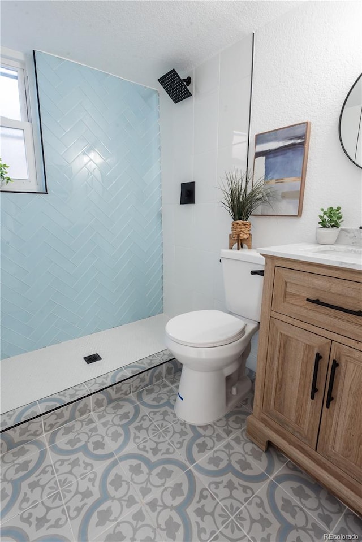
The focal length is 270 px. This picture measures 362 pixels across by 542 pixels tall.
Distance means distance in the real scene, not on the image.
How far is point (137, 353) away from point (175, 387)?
36 centimetres

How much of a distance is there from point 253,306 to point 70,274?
1.36 m

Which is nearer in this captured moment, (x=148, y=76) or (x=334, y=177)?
(x=334, y=177)

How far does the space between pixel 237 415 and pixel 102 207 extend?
1698 millimetres

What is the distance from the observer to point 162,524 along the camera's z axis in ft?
3.29

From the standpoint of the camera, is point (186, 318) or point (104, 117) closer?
point (186, 318)

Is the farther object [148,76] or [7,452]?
[148,76]

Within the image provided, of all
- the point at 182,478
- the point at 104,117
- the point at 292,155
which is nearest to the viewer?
the point at 182,478

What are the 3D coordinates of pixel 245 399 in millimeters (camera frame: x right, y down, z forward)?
(387, 770, 1631)

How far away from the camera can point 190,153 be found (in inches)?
80.0

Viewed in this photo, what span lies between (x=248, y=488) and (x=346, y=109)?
1.68 meters

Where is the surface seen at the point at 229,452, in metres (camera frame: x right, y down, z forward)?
(0.23, 0.86, 1.29)

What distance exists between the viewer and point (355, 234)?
1247 millimetres

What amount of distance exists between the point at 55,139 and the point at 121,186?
0.55m

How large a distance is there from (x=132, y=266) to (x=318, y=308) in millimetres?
1644

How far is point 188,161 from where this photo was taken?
207 centimetres

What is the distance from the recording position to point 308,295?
3.32 ft

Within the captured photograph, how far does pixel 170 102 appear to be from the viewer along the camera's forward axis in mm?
2139

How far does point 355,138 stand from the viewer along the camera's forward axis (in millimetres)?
1204

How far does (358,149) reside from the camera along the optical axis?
120cm

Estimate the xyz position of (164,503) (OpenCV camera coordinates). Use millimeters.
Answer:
(-66, 913, 1073)

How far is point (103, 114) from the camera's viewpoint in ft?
6.55

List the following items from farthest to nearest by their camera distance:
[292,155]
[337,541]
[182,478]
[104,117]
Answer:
[104,117], [292,155], [182,478], [337,541]
